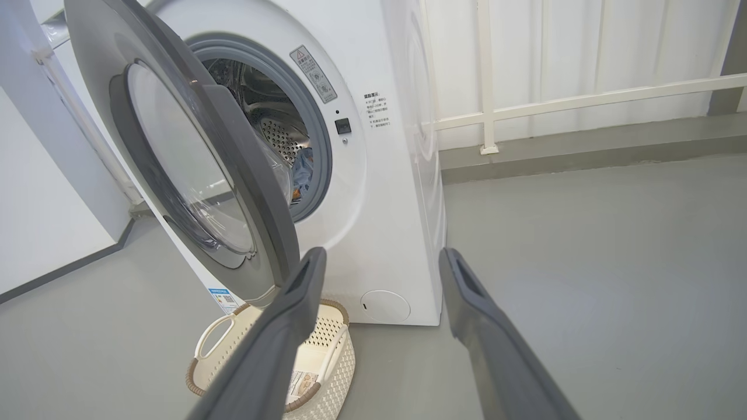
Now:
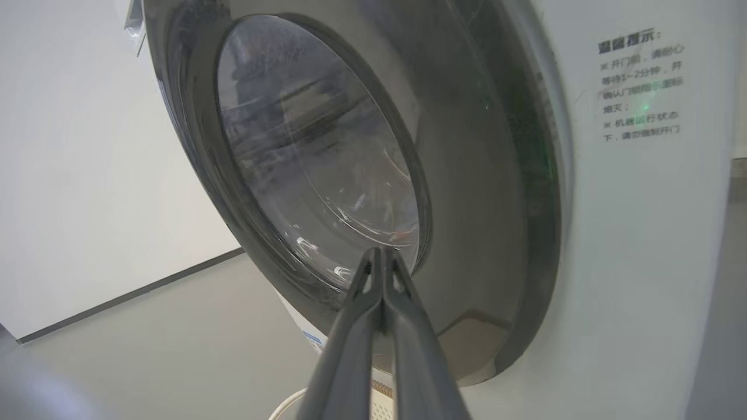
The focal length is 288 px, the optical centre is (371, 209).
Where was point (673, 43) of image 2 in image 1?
[383, 97]
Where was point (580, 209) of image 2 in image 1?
[369, 151]
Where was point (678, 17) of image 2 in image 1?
[382, 91]
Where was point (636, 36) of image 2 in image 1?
[373, 94]
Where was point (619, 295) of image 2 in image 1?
[387, 184]
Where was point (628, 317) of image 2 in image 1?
[392, 193]
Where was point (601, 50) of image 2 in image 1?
[365, 97]
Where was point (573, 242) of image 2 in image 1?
[370, 165]
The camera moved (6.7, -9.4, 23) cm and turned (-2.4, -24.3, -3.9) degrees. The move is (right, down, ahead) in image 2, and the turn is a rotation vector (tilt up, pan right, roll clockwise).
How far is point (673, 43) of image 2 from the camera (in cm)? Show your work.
Match in image 1: (383, 97)
Lens distortion: too large to triangulate
Depth by eye: about 9.5 cm
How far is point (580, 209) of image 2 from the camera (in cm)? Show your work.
Match in image 1: (369, 151)
Lens distortion: small
With the camera's turn undone = (369, 151) rotated by (2.4, 24.3, 3.9) degrees = (504, 136)
Parallax in x = 504 - 580 = -76 px
Pixels from centre = 504 - 371 = 133 px
Depth = (focal length * move right - pixels from centre * move ahead) / parallax = (288 * 6.7 - 133 * 23) / (-76) = (1929.6 - 3059) / (-76) = -1129.4 / (-76) = 14.9 cm
